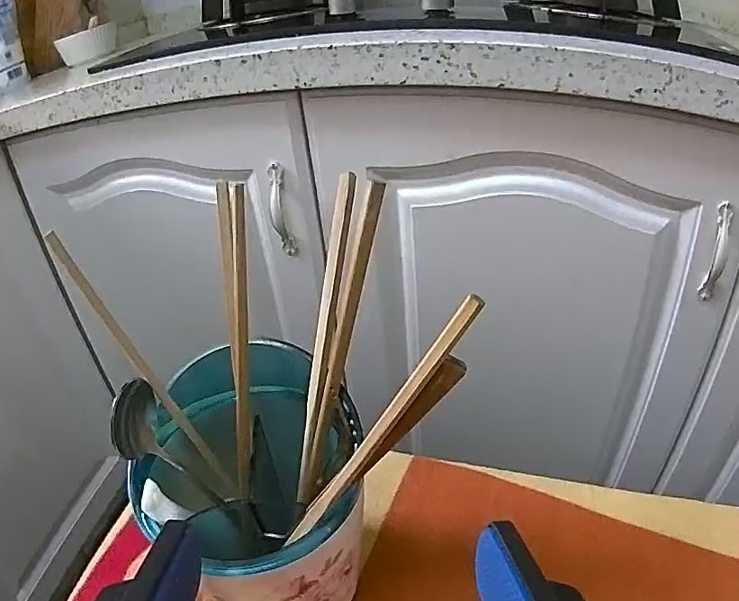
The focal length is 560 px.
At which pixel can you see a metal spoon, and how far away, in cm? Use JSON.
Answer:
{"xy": [132, 419], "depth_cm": 24.8}

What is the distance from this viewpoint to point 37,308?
2.387ft

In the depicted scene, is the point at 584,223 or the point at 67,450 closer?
the point at 584,223

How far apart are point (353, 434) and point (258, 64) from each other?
0.367 m

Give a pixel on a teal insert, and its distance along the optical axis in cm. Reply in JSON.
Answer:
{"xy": [283, 407], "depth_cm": 30.4}

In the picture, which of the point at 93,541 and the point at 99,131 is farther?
the point at 93,541

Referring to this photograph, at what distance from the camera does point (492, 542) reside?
0.106 m

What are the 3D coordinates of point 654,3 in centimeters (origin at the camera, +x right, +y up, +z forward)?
(38.0, 41.2, 59.5)

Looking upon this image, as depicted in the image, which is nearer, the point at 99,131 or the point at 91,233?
the point at 99,131

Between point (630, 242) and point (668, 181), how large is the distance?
0.075m

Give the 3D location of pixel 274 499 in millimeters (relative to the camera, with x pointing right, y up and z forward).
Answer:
(-54, -113, 298)

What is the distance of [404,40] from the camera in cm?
43.1

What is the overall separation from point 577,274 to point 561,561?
30.7 cm

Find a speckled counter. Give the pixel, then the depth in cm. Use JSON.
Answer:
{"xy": [416, 59], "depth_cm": 43.7}

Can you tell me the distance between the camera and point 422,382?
187 millimetres

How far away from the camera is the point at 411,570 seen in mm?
321

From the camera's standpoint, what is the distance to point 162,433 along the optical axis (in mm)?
273

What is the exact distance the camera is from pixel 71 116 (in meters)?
0.555

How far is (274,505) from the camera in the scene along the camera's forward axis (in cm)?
29.6

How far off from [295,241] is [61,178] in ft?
1.113
